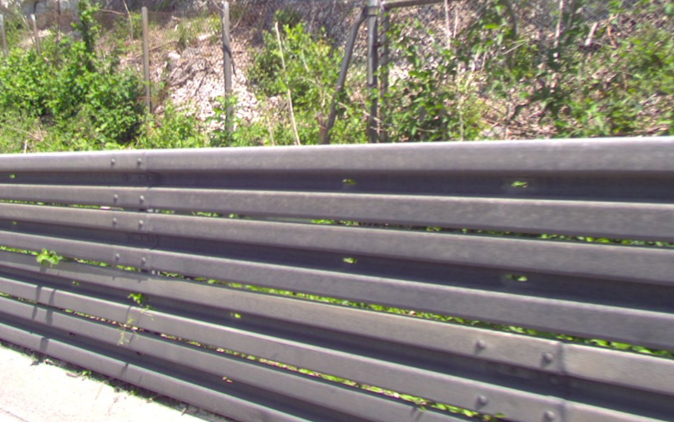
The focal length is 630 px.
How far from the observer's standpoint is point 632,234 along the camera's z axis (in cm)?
224

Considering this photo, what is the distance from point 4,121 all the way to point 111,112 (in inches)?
111

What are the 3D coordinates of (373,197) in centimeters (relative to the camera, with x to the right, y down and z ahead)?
(14, -5, 254)

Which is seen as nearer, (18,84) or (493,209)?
(493,209)

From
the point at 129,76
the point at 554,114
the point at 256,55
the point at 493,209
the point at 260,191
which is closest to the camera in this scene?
the point at 493,209

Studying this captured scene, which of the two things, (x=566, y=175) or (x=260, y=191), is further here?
(x=260, y=191)

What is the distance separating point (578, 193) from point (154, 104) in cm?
718

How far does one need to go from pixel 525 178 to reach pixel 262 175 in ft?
3.75

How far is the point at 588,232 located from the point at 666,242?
0.37 meters

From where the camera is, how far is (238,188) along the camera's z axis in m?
2.86

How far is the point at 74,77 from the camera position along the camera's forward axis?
9.89m

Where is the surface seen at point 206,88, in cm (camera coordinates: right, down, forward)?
(-210, -192, 997)

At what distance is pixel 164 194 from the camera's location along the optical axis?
313 cm

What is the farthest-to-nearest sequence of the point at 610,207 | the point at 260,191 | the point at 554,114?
the point at 554,114 > the point at 260,191 > the point at 610,207

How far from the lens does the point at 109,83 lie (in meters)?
9.55

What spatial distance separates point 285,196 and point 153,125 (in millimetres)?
5009

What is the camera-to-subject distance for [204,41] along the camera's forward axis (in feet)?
42.8

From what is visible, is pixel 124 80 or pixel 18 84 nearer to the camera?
pixel 124 80

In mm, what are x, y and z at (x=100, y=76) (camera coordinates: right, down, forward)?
(-3843, -2121, 9786)

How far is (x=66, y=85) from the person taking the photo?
9.83 meters

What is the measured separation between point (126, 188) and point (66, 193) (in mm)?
571

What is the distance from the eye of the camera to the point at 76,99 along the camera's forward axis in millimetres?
9783

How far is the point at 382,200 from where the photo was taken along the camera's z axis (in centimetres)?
253
